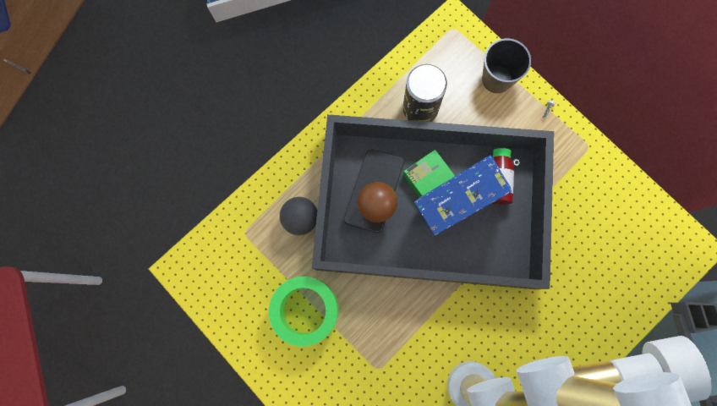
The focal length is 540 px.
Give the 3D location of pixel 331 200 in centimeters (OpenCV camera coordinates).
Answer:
(-4.7, -0.4, 95.6)

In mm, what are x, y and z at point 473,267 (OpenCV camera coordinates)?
(198, 112, 928)

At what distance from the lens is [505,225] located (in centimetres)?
93.9

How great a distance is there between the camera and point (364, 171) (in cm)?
94.6

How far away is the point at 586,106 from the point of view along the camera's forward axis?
1300 mm

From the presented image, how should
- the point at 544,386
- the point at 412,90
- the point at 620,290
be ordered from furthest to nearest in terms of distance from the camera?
the point at 620,290 → the point at 412,90 → the point at 544,386

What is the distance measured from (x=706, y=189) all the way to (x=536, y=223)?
0.536 meters

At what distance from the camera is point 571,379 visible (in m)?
0.577

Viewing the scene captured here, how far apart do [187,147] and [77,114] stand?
1.429 feet

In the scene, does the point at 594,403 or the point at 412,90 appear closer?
the point at 594,403

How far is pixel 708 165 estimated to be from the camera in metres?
1.108

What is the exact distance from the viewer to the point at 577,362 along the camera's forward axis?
35.41 inches

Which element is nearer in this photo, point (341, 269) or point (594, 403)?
point (594, 403)

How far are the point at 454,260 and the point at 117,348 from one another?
1.389 meters

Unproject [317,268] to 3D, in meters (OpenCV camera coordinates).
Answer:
(-0.066, 0.106, 0.864)

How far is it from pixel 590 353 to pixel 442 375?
0.825 ft

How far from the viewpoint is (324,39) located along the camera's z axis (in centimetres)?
199.8

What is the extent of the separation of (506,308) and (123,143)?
1566mm

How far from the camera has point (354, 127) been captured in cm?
92.4

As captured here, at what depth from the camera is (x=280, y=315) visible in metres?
0.881

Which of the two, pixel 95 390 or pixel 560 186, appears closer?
pixel 560 186

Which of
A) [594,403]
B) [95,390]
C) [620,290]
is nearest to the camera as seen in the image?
[594,403]

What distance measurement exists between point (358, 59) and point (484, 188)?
4.211ft
